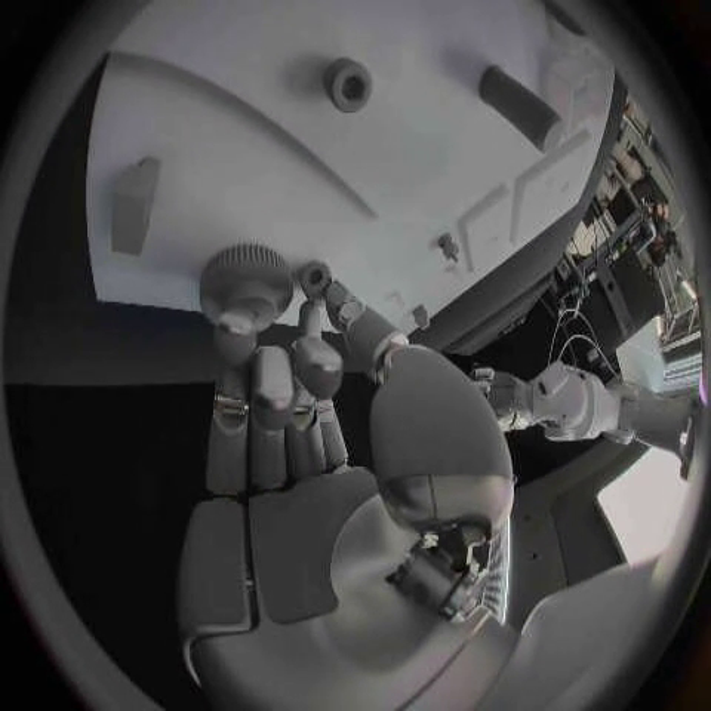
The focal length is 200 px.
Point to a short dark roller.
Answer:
[520,104]

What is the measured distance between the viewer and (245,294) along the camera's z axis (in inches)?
3.92

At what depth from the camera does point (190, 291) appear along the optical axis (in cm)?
9.8

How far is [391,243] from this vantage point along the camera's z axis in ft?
0.462

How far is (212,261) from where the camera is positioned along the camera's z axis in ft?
0.298

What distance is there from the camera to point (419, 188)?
0.308 ft

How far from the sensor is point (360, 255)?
14.1 centimetres

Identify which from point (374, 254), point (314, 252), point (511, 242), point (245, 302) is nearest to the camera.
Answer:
point (245, 302)

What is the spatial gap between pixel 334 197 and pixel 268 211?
0.035 m

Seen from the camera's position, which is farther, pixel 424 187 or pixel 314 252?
pixel 314 252

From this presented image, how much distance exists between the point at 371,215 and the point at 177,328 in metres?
0.156

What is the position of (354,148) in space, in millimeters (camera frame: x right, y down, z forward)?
(2, -67, 65)

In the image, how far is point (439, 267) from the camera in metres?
0.195

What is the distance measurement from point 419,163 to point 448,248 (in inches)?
3.36

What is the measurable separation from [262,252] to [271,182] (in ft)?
0.106

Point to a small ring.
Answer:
(350, 82)

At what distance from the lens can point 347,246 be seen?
0.128m

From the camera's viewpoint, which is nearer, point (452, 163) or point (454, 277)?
point (452, 163)

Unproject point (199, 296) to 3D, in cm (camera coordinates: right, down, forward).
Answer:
(-9.8, -3.0, 10.6)
